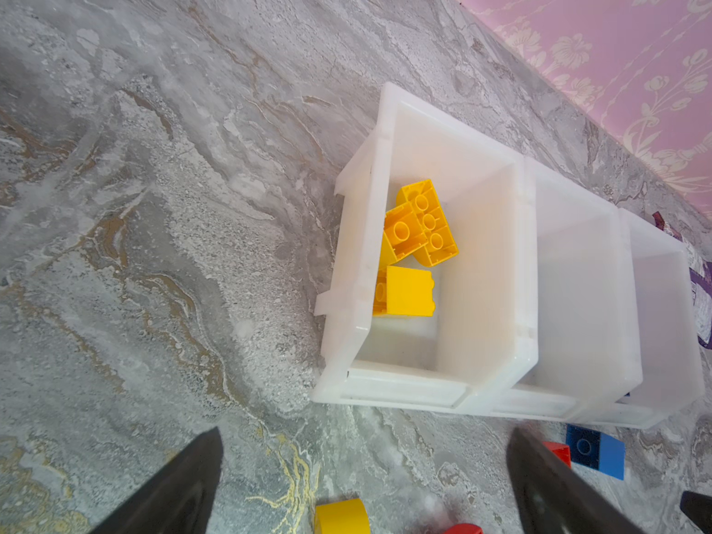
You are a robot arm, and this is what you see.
<question>Were both items moved onto the same ray from the camera without changing their distances, which would be the occluded one, the yellow lego at pixel (342,529) or the blue lego at pixel (595,449)?
(1) the blue lego (2) the yellow lego</question>
<answer>(1) the blue lego</answer>
<question>If the yellow lego at pixel (342,529) and the blue lego at pixel (595,449) were packed in a box in reverse order from how the photo shows them, which side would the yellow lego at pixel (342,529) be on, left or right?
(1) left (2) right</question>
<answer>(2) right</answer>
<question>Viewing this image upside down (turned, not mirrored), which side of the yellow lego at pixel (342,529) is the blue lego at pixel (595,449) on, left or right?
(1) left (2) right</question>
<answer>(1) left</answer>
<question>Which of the yellow lego at pixel (342,529) or the blue lego at pixel (595,449) could the wrist camera touch with a longer straight move?
(1) the blue lego (2) the yellow lego</question>
<answer>(1) the blue lego</answer>
